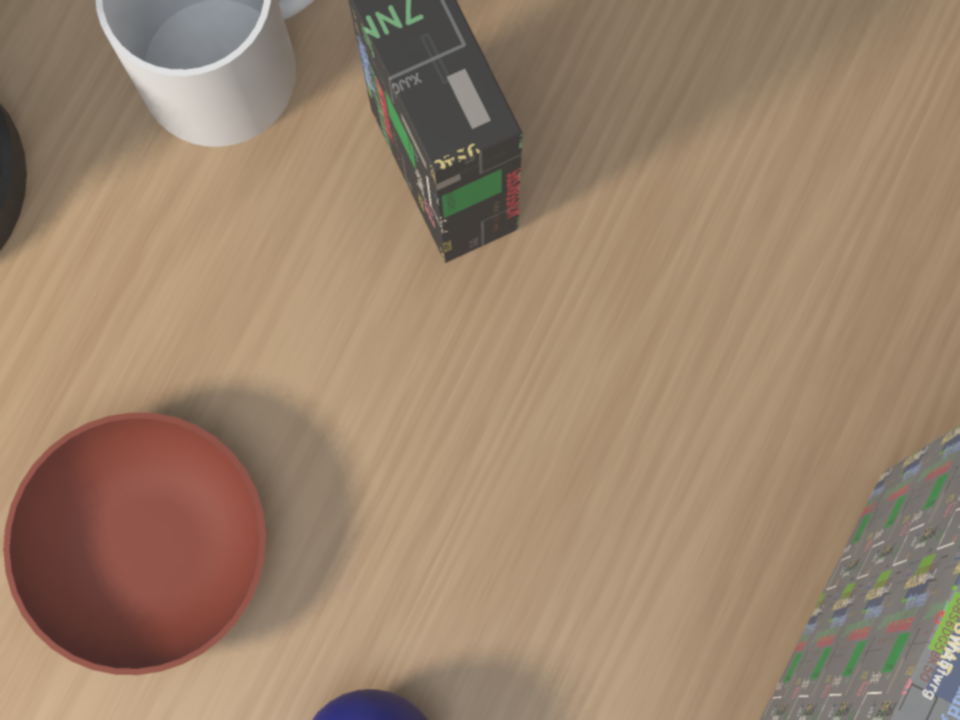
1. Range to the bowl seen at <134, 543> in mm? Write numbers in words.
eight hundred ninety-six millimetres
2. Range to the box seen at <442, 119> in mm? Write numbers in words.
seven hundred seventy-three millimetres
3. Range to point <104, 425> in mm? Write numbers in words.
eight hundred seventy-seven millimetres
4. Range to point <11, 431> in mm? Write numbers in words.
nine hundred twelve millimetres
5. Range to point <203, 342> in mm? Write numbers in words.
nine hundred nineteen millimetres
